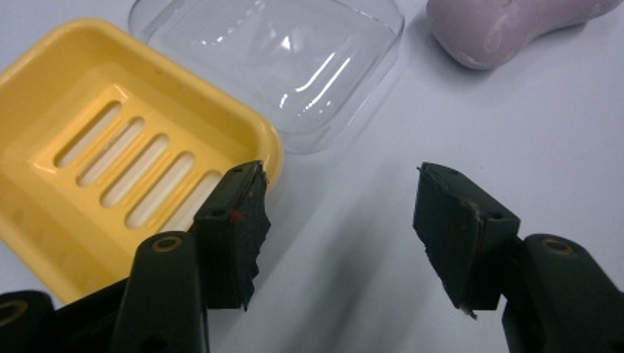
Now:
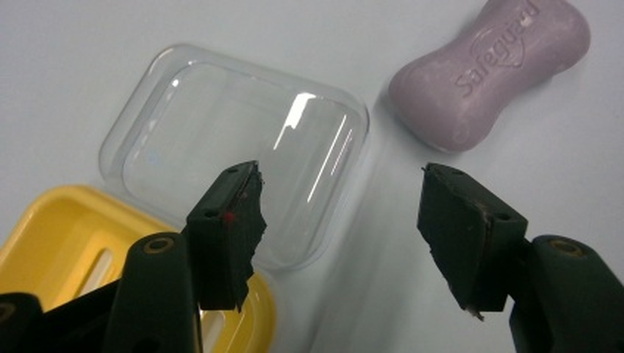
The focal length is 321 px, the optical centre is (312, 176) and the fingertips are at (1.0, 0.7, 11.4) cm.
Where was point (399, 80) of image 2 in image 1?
out of view
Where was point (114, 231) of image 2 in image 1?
[129, 87]
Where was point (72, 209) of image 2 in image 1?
[94, 52]
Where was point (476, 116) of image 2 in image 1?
[510, 27]
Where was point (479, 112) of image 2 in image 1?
[513, 23]
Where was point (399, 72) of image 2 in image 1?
out of view
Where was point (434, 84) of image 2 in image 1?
out of view
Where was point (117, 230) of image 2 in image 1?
[132, 84]
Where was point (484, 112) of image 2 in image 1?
[519, 25]
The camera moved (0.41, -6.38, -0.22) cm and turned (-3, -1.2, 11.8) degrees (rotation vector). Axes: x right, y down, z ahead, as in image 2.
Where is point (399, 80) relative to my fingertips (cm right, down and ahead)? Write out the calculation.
In image 1: out of view, so can't triangulate
Depth ≈ 14.8 cm
Right of the camera = (x - centre x) × depth / focal length = (399 - 312) × 14.8 / 321 = 4.0 cm
Down from the camera = (y - centre y) × depth / focal length = (80 - 176) × 14.8 / 321 = -4.4 cm
Offset = (right, down, depth) - fingertips = (4.0, -4.4, 14.8) - (1.0, 0.7, 11.4) = (3.0, -5.1, 3.4) cm
Would the fingertips close on that exact spot? no
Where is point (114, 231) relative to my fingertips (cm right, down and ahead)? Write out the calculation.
In image 1: (129, 87)
Lens distortion: small
With the camera's turn undone = (129, 87) rotated by (3, 1.2, -11.8) degrees = (120, 109)
Disparity in y = 109 - 231 = -122 px
Pixels from centre = 109 - 176 = -67 px
Depth = (focal length × move down - pixels from centre × move ahead) / disparity = (321 × (-6.38) - (-67) × (-0.22)) / (-122) = (-2047.98 - 14.74) / (-122) = -2062.72 / (-122) = 16.9 cm
Right of the camera ≈ -10.6 cm
Down from the camera ≈ 2.9 cm
Offset = (right, down, depth) - fingertips = (-10.6, 2.9, 16.9) - (1.0, 0.7, 11.4) = (-11.6, 2.2, 5.5) cm
Would the fingertips close on that exact spot? no
